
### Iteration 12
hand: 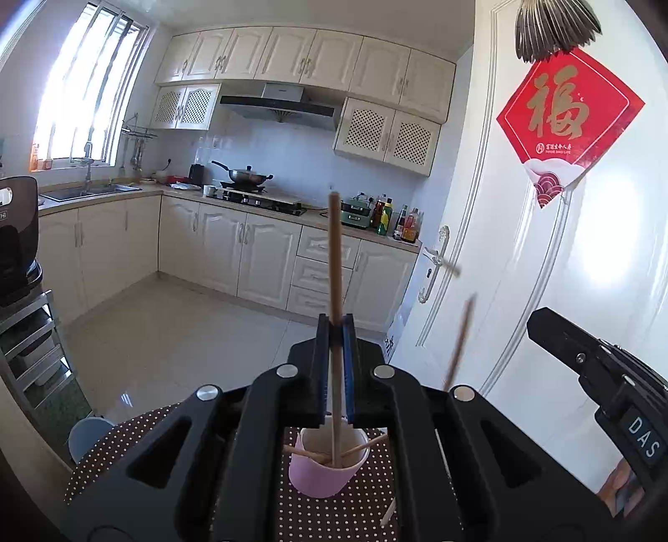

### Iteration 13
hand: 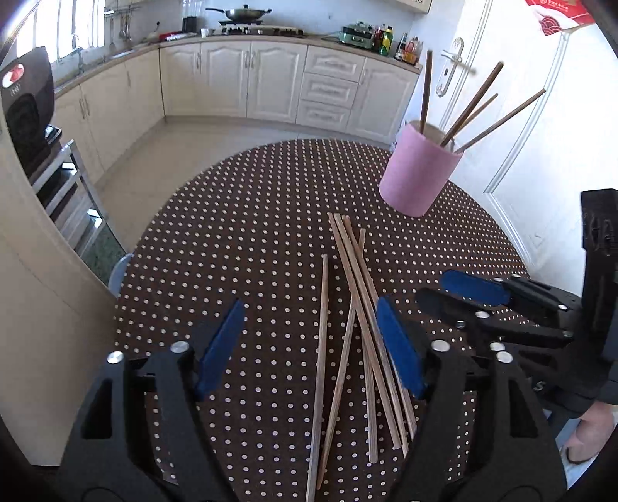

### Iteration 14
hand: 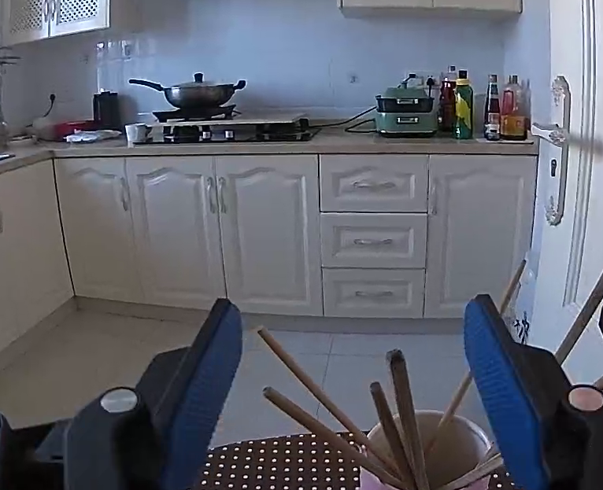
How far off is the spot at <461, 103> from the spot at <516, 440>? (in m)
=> 1.82 metres
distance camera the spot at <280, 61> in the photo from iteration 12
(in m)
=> 1.48 metres
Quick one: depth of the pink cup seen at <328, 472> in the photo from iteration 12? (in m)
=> 0.19 metres
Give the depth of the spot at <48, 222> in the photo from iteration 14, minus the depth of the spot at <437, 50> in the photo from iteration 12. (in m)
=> 0.58 metres
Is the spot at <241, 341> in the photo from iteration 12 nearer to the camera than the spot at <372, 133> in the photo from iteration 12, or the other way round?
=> the spot at <241, 341> in the photo from iteration 12
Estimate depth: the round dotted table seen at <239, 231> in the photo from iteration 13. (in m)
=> 0.24 metres
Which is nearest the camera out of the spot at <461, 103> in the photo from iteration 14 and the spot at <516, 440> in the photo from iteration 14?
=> the spot at <516, 440> in the photo from iteration 14
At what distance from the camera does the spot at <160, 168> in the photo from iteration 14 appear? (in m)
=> 1.84 metres
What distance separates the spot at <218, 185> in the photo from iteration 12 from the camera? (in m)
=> 2.04 metres
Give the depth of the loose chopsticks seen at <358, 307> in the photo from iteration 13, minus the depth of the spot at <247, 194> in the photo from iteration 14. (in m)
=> -1.61 metres
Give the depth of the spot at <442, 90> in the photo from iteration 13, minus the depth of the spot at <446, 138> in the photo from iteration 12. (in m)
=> -0.96 metres
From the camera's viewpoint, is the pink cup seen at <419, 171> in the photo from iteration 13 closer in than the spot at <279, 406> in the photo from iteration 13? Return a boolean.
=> false
